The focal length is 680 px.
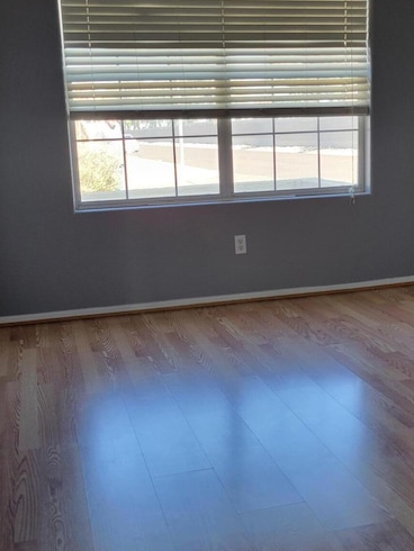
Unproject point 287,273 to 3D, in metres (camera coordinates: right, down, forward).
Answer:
(0.53, -0.01, 4.49)

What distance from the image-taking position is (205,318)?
4120 millimetres

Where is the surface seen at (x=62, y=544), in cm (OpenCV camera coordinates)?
(-40, 75, 194)

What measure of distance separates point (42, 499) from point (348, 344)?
6.09 feet

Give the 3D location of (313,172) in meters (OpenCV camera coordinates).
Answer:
(0.71, -0.68, 4.51)

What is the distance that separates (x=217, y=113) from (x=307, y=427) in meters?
2.28

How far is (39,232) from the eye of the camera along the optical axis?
4.09 metres

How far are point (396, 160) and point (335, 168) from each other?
1.34ft

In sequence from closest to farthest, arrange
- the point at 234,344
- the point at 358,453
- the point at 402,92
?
1. the point at 358,453
2. the point at 234,344
3. the point at 402,92

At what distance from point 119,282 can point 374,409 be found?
2012 mm

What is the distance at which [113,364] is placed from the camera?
3397 mm

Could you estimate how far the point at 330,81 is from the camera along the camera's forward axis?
4.33 metres

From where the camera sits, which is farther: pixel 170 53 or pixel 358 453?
pixel 170 53

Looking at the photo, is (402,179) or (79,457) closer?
(79,457)

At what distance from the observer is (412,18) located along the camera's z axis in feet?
14.3

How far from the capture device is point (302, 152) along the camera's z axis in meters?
4.46

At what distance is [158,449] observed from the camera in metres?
2.48

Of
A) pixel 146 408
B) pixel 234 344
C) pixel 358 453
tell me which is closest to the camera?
pixel 358 453

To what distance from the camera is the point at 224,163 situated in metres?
4.36

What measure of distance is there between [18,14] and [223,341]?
2.15 m

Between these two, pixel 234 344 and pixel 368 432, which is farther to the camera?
pixel 234 344

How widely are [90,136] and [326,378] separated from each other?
2.09 m

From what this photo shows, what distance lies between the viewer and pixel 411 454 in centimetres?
234
